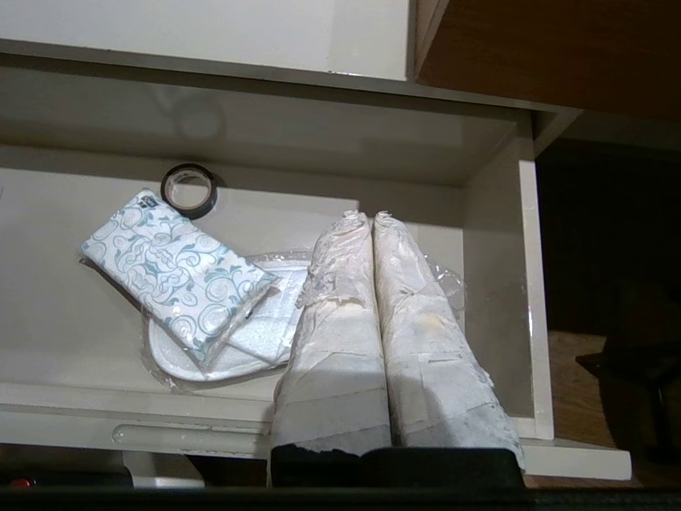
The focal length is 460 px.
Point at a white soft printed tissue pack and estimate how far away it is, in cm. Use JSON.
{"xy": [196, 286], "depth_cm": 43.5}
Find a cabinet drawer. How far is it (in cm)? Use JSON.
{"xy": [7, 334], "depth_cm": 48.0}
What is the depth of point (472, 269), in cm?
50.0
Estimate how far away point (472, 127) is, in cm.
42.1
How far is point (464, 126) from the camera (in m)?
0.423
